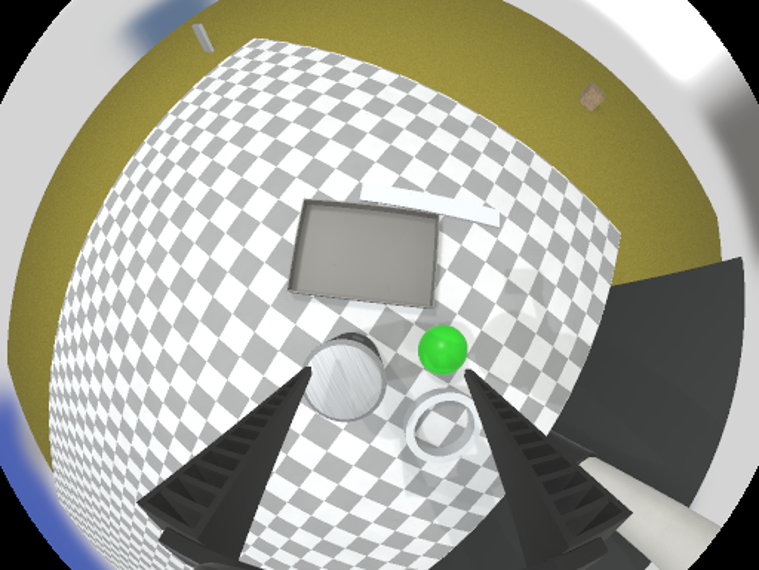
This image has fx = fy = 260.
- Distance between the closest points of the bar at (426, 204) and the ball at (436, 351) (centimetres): 14
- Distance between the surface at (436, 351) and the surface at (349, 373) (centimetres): 11
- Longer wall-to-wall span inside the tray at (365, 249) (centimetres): 17
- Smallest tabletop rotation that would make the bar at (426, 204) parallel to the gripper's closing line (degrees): 8
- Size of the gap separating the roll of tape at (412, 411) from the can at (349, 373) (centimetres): 6
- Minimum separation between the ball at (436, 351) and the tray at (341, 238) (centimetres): 2
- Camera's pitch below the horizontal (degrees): 82
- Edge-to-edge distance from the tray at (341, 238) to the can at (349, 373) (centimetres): 4
